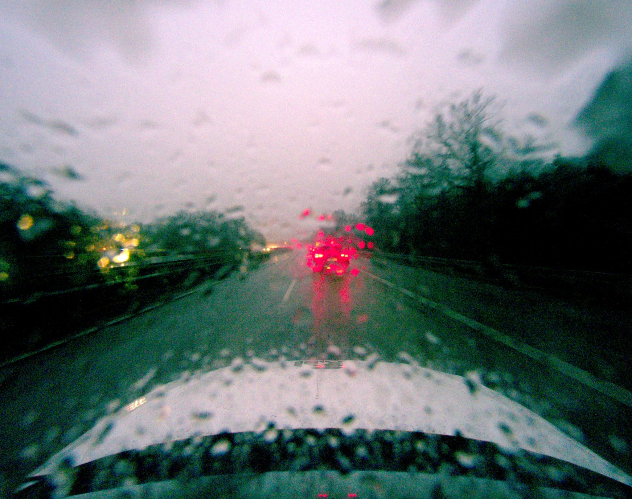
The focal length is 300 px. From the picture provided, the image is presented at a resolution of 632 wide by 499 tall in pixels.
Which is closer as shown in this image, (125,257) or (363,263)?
(125,257)

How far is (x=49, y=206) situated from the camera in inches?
1414

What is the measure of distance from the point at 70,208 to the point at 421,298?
5866 cm

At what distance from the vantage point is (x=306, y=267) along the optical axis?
545 inches

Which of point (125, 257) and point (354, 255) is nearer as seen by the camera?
point (125, 257)

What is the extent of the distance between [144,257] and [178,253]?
2628mm

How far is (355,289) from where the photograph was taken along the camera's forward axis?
13.6 metres

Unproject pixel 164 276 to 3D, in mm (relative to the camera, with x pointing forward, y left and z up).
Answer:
(12939, 6550, -1166)

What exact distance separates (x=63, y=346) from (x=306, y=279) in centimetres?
965

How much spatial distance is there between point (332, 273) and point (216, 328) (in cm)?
837

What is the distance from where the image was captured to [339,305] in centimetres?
763

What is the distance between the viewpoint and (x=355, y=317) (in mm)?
6306

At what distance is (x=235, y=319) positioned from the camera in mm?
6323

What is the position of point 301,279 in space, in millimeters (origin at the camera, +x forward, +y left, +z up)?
(13757, 610, -1353)

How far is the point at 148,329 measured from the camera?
5624mm

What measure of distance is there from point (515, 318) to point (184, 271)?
48.0 ft

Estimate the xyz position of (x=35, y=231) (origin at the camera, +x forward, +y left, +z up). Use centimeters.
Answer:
(3545, 3329, 213)

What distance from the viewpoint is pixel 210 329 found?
594 centimetres

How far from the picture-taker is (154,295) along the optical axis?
382 inches

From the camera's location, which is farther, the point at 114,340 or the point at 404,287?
the point at 404,287

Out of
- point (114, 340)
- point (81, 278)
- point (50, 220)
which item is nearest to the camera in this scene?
point (114, 340)

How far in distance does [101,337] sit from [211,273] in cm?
1078

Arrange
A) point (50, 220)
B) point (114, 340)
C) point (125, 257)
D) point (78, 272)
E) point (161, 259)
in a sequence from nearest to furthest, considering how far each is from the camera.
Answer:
1. point (114, 340)
2. point (78, 272)
3. point (125, 257)
4. point (161, 259)
5. point (50, 220)
